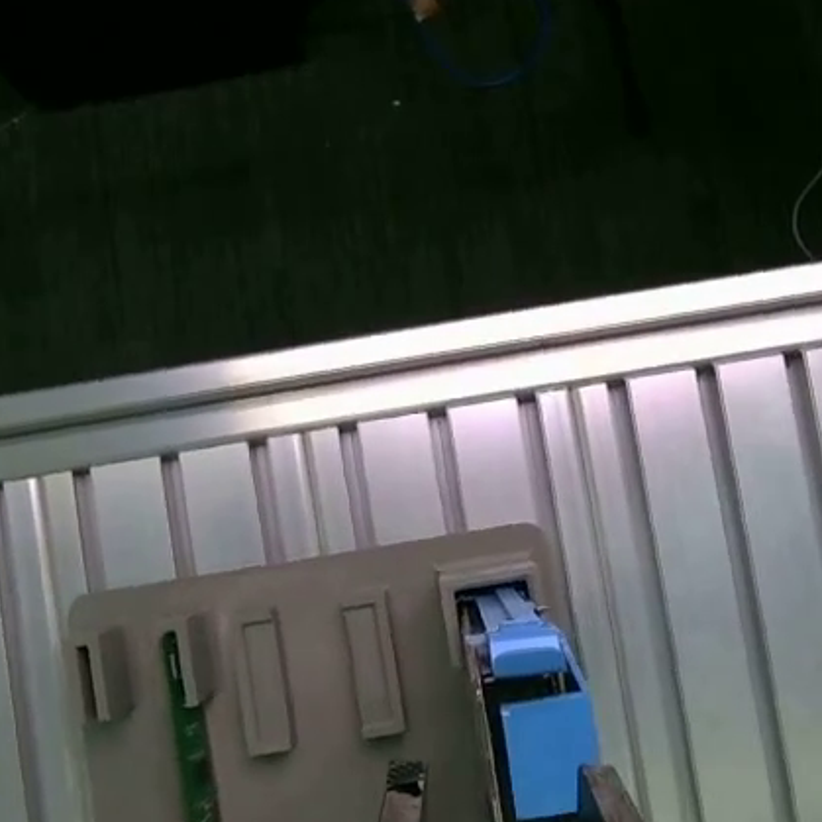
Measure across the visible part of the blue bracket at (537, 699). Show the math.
True span: about 2.2 cm
Edges: (498, 710), (585, 687)
Span in the image = sqrt((585 - 498)^2 + (710 - 687)^2) = 90 px
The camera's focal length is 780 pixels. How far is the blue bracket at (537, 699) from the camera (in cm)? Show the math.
Distance from the camera = focal length * true span / span in the image = 780 * 2.2 / 90 = 19.1 cm
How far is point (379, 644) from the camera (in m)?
0.32
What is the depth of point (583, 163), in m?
1.15
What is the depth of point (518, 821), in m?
0.18
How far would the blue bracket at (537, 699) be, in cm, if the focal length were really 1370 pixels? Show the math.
Distance from the camera = focal length * true span / span in the image = 1370 * 2.2 / 90 = 33.5 cm
